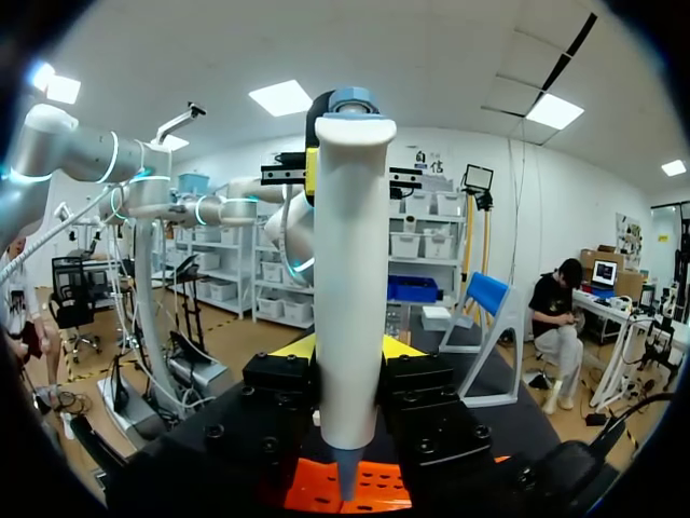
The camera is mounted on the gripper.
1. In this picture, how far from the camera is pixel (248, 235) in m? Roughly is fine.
2.9 m
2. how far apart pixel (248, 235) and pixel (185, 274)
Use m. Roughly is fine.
1.5 m
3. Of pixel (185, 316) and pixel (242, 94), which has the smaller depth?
pixel (185, 316)
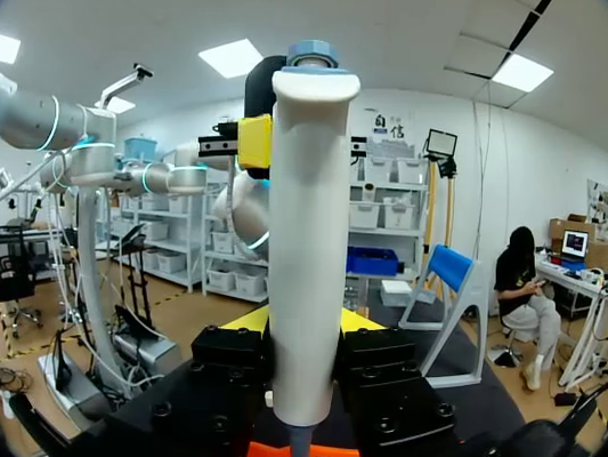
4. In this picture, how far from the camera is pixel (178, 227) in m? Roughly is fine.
3.3 m
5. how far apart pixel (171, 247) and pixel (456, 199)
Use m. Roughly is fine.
3.5 m
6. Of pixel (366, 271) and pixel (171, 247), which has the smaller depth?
pixel (366, 271)
